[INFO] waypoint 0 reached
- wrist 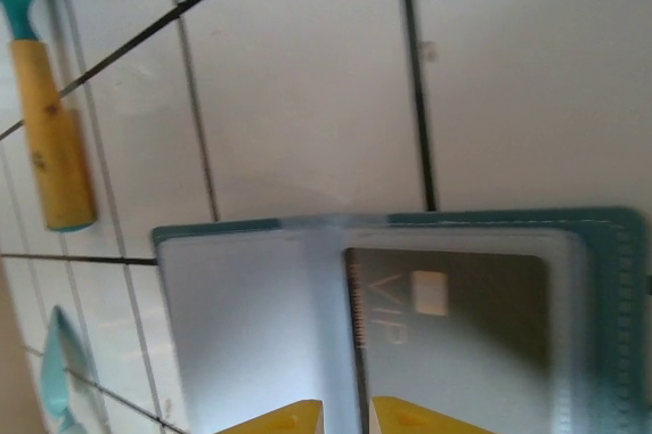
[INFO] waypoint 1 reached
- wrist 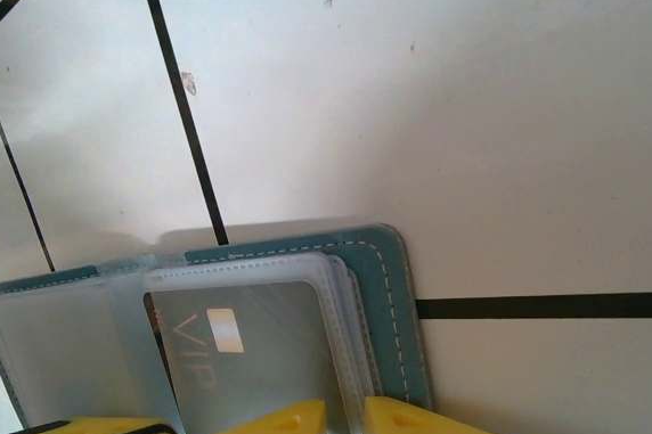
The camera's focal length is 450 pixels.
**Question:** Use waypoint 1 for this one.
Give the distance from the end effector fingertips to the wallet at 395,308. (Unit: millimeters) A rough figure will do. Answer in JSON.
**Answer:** {"estimate_mm": 27}

